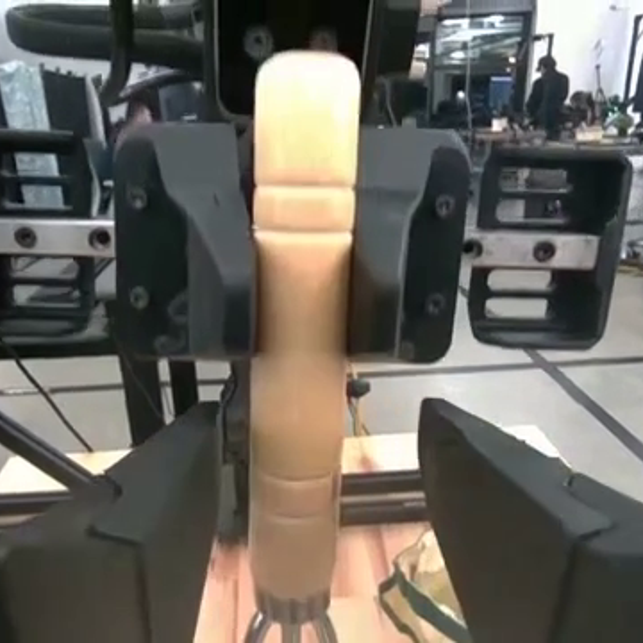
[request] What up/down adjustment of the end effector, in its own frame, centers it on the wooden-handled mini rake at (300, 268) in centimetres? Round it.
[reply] Moving 3 centimetres up aligns it.
